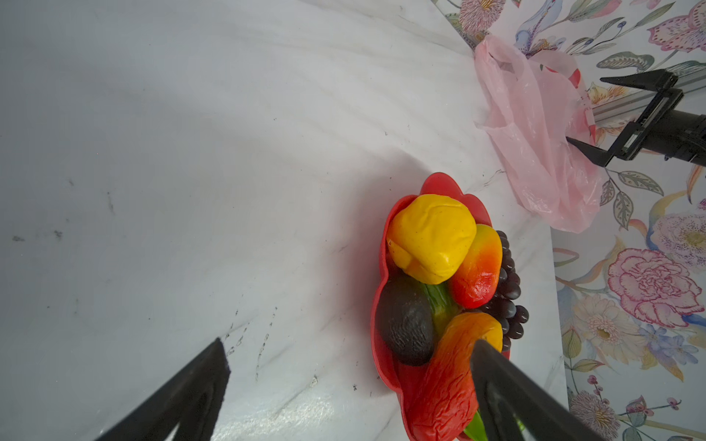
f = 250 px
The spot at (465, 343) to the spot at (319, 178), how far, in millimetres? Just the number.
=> 192
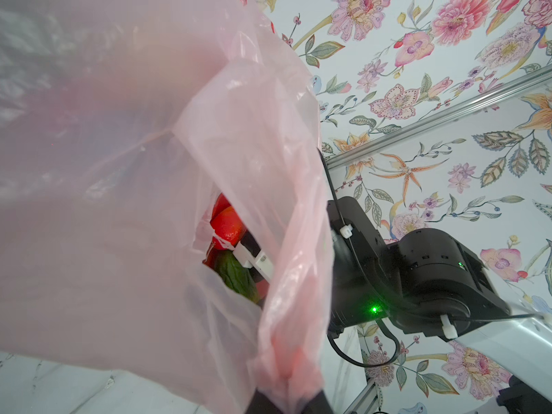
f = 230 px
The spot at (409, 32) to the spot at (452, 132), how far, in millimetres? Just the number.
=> 394
